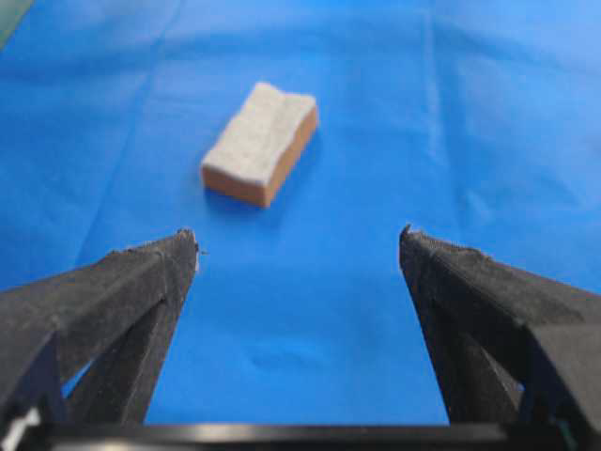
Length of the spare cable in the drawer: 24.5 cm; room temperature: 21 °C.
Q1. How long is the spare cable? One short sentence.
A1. The spare cable is 24.5 cm long.

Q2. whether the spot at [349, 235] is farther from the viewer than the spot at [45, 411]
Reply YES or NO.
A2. YES

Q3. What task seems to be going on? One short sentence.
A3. The gripper seems to be approaching a small tan block to pick it up.

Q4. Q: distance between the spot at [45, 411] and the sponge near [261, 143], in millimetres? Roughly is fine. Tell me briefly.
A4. My estimate is 374 millimetres.

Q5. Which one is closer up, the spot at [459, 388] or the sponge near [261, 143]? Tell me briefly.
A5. The spot at [459, 388] is closer.

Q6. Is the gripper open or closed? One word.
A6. Open

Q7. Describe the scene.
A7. A tan, rectangular block with a paler top lies on a creased blue sheet. Two dark gripper fingers reach in from the lower left and lower right, with nothing held between them. A dark bar runs along the bottom edge of the view.

